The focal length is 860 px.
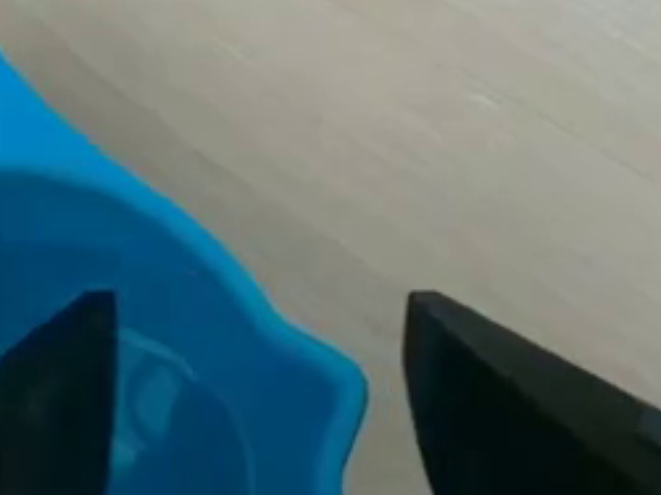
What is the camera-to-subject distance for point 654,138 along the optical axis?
16.4 cm

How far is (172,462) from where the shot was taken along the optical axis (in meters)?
0.144

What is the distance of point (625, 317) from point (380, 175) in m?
0.047

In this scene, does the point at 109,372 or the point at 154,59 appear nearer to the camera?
the point at 109,372

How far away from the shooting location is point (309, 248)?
0.158 metres

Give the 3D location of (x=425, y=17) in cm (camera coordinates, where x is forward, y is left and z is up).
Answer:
(17.1, -1.8, 4.6)

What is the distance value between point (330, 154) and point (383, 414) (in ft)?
0.158

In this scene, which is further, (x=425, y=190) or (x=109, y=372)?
(x=425, y=190)

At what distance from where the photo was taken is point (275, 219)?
0.522 ft

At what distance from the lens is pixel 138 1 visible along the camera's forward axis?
0.172 metres

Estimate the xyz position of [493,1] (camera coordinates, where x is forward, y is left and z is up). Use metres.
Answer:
(0.172, -0.031, 0.049)

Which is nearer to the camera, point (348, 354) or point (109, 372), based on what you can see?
point (109, 372)

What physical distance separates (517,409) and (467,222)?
81 mm

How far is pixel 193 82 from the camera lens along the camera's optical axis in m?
0.167

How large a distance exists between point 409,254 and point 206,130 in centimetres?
4.5

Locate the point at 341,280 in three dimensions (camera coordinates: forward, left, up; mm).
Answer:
(157, -1, -6)

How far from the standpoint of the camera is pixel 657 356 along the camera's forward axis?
154mm

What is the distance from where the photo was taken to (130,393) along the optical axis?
14.5 cm

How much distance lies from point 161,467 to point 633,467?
9.2 cm

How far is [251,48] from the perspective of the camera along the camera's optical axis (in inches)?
6.66

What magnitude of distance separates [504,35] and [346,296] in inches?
2.36
